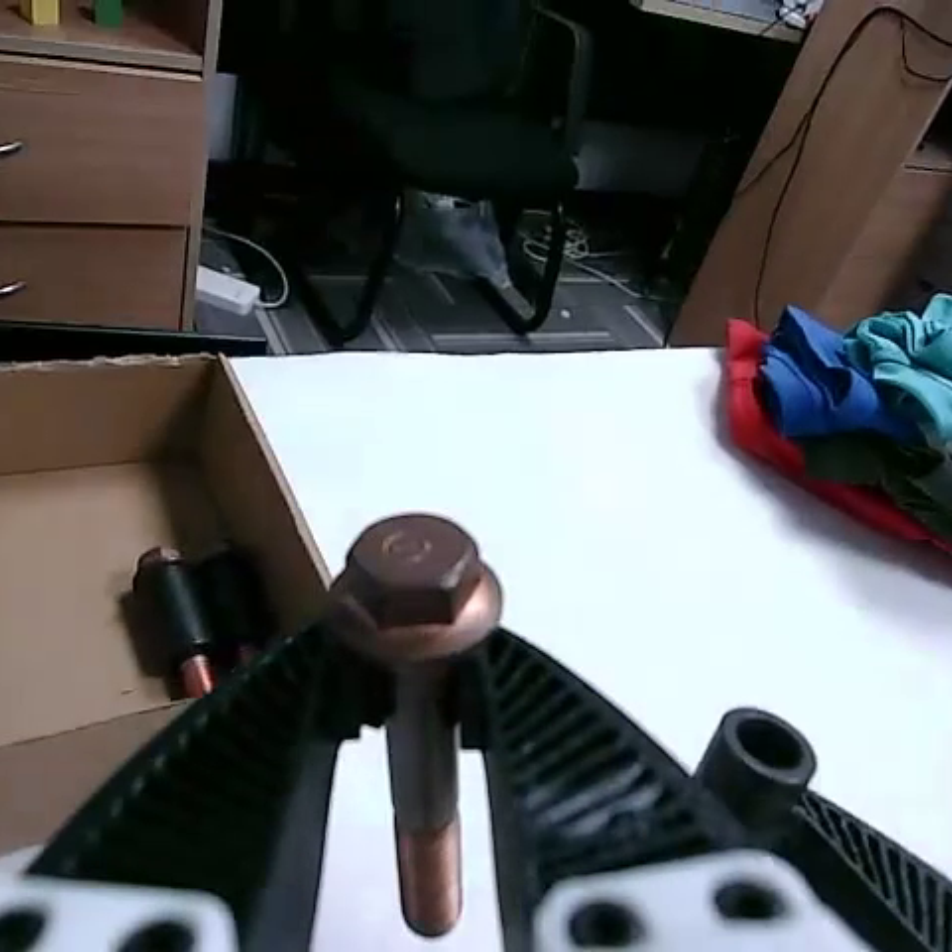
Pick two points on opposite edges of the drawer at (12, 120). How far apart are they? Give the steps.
Actual size: about 18.4 cm
Edges: (10, 218), (14, 58)
Size in the image = sqrt((14 - 10)^2 + (218 - 58)^2) = 160 px
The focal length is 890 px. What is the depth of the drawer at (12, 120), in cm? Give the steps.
Distance = focal length * actual size / size in the image = 890 * 18.4 / 160 = 102.3 cm
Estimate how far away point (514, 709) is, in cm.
11.0
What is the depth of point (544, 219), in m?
2.464
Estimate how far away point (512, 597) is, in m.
0.377
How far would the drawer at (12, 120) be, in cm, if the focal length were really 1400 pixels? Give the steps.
Distance = focal length * actual size / size in the image = 1400 * 18.4 / 160 = 161.0 cm
